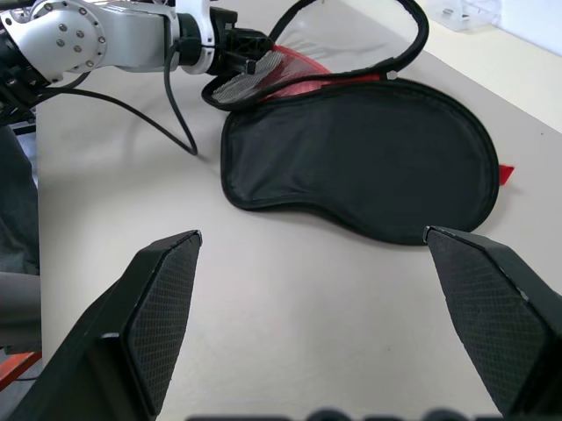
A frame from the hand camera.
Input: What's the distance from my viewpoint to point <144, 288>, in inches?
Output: It's 2.6 in away.
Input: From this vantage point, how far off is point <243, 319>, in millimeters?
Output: 255 mm or so.
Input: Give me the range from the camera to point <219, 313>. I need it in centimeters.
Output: Depth: 25.8 cm.
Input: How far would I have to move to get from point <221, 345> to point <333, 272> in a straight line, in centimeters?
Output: roughly 10.1 cm
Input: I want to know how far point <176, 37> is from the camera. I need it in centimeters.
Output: The camera is 31.2 cm from point <176, 37>.
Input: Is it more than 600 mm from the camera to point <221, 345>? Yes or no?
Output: No.
